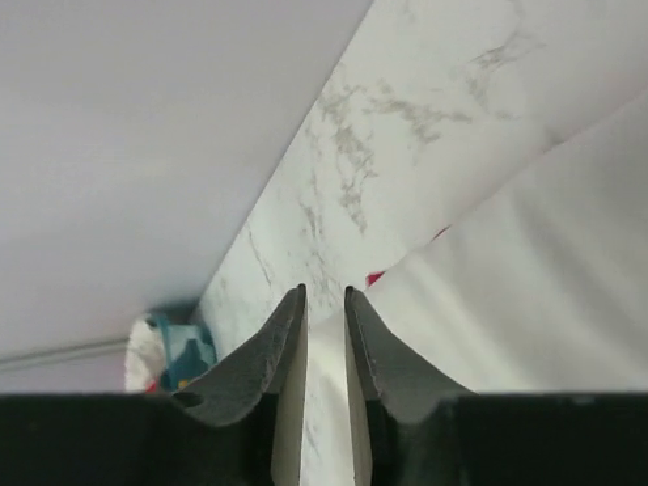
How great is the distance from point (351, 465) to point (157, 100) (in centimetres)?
36.1

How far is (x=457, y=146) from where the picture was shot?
1.012ft

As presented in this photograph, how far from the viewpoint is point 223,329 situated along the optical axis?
2.685ft

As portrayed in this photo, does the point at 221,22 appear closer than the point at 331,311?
Yes

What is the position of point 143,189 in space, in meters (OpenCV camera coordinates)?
(-0.187, -0.056, 0.531)

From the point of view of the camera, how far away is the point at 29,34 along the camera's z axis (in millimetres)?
318

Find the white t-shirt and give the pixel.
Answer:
(596, 256)

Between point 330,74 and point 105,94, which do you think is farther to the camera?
point 330,74

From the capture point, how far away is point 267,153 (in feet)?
1.75

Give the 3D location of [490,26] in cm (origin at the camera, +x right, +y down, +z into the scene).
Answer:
(9.2, -11.9, 27.6)

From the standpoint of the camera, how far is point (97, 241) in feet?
2.02

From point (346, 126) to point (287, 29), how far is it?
0.09m

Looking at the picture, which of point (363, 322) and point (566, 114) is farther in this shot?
point (566, 114)

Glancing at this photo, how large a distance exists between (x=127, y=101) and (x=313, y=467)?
0.41 metres

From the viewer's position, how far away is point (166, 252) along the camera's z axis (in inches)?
27.79

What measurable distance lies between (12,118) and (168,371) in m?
0.52

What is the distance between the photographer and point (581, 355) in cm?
22.1

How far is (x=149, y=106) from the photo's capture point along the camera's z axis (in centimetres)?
41.5
